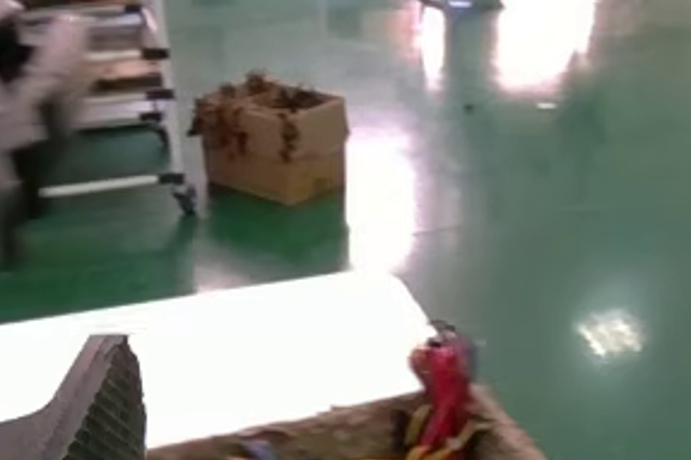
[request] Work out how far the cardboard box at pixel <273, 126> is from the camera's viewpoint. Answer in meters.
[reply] About 3.07 metres
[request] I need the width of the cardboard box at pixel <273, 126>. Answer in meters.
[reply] About 0.46 metres
